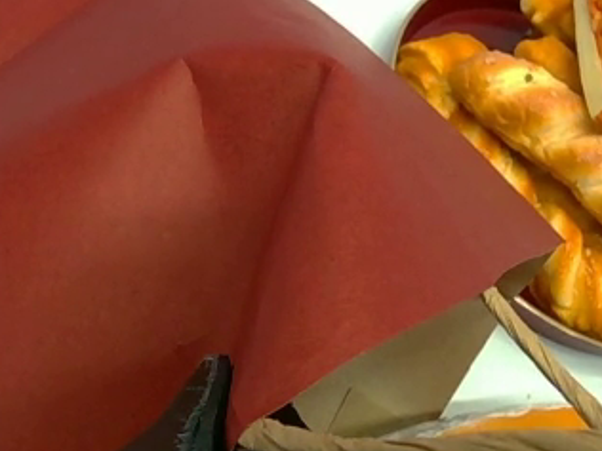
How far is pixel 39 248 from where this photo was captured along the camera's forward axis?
191 millimetres

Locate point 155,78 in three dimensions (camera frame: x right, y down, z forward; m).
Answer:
(-0.040, -0.040, 0.203)

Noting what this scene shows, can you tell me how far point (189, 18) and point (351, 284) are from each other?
13.1 cm

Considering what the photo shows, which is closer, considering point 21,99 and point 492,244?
point 492,244

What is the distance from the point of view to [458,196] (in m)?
0.16

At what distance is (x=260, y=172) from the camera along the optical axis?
7.17 inches

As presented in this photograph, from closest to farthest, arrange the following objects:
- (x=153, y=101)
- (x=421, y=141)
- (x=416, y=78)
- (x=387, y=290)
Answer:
(x=387, y=290), (x=421, y=141), (x=153, y=101), (x=416, y=78)

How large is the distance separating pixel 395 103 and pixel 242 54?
45mm

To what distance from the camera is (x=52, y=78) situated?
0.780 ft

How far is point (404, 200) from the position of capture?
148 mm

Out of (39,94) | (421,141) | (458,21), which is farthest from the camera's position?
(458,21)

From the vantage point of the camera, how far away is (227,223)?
18.2 cm

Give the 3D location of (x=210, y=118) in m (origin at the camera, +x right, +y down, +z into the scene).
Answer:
(-0.024, -0.028, 0.194)

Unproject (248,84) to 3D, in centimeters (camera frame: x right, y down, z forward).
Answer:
(-1.3, -3.6, 19.1)

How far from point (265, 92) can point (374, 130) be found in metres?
0.04

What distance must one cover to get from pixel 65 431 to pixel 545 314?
0.34 meters

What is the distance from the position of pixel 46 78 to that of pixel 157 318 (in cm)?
10.5

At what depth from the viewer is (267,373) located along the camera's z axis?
0.396ft

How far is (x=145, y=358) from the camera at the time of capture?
0.568 ft

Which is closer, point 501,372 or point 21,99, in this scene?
point 21,99

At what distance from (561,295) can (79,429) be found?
1.081 ft

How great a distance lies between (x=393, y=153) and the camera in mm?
159
